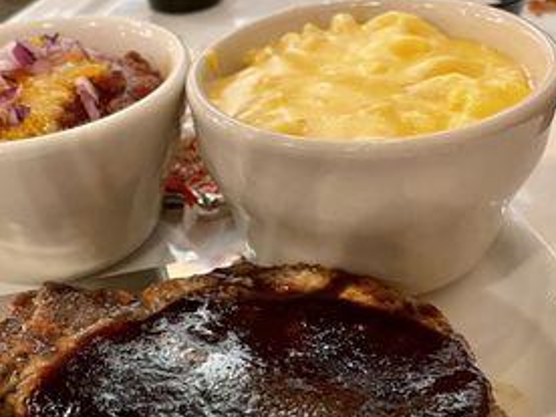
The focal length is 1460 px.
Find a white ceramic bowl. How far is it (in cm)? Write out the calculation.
Pixel: (381, 180)
Opposite edges: (220, 184), (546, 135)
Apparent size = sqrt((546 - 220)^2 + (184 - 135)^2) = 330 px
True size ≈ 8.5 cm
Distance from the camera = focal length * true size / apparent size = 1460 * 8.5 / 330 = 37.6 cm
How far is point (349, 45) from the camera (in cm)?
41.3
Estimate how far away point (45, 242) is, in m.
0.42
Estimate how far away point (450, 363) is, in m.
0.33
